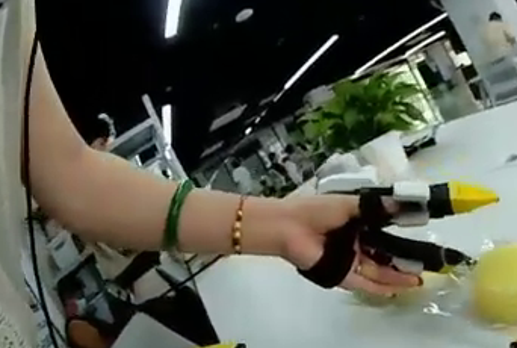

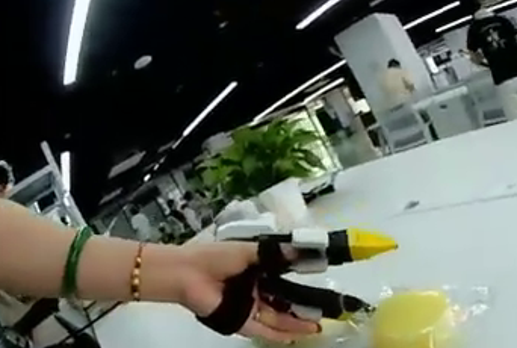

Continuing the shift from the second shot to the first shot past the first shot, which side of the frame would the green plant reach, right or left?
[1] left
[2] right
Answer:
2
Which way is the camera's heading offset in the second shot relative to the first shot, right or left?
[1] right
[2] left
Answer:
1
